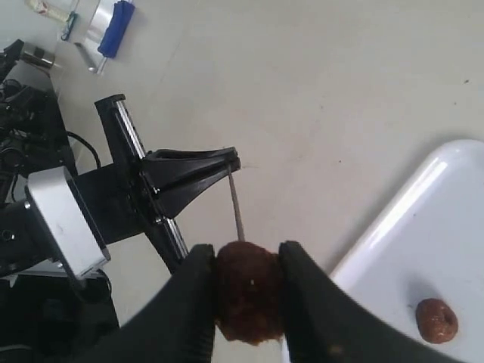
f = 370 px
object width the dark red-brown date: 0.7 inches
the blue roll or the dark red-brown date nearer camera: The dark red-brown date
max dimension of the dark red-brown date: 1.1 inches
